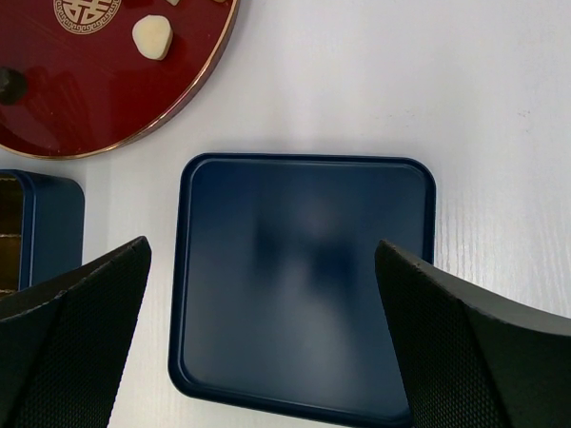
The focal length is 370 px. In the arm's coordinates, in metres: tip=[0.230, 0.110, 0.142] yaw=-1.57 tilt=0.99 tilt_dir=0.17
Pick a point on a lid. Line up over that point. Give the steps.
Lid: pixel (305, 281)
Where the gripper would land: (307, 244)
Offset right in the picture ≈ -0.002 m
Offset up in the picture ≈ -0.026 m
Picture right, in the arm's axes = (cos(yaw), sin(yaw)) = (cos(-1.57), sin(-1.57)) = (0.001, -1.000)
Picture up, in the arm's axes = (-sin(yaw), cos(yaw)) = (1.000, 0.001)
Move = offset right * picture right + offset up * picture up = -0.002 * (0.001, -1.000) + (-0.026) * (1.000, 0.001) = (-0.026, 0.002) m
New position = tip + move = (0.230, 0.110) + (-0.026, 0.002) = (0.204, 0.112) m
Length of the move = sqrt((-0.026)^2 + 0.002^2) = 0.026 m
Already lined up (within 0.02 m)? 0.026 >= 0.02, so no
